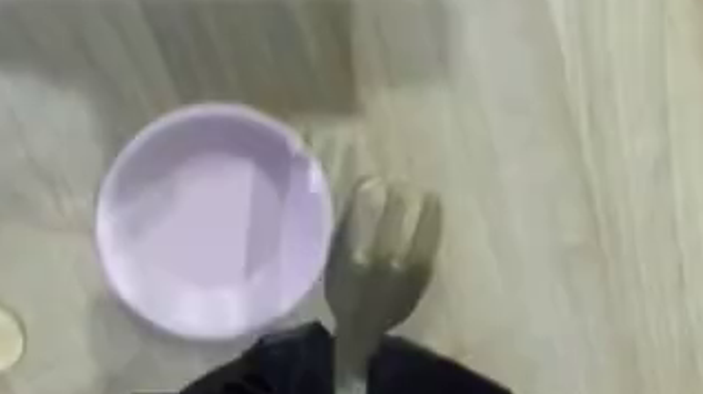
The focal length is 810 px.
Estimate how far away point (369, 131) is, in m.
0.289
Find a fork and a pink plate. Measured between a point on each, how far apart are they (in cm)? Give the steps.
Fork: pixel (391, 220), depth ≈ 20.8 cm
Pink plate: pixel (214, 215), depth ≈ 27.7 cm
Gap across the image ≈ 5.7 cm
Depth gap = 27.7 − 20.8 = 6.9 cm
Total distance = √(gap across the image² + depth gap²) = √(5.7² + 6.9²) = 8.9 cm
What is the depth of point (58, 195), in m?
0.265
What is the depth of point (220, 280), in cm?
28.3
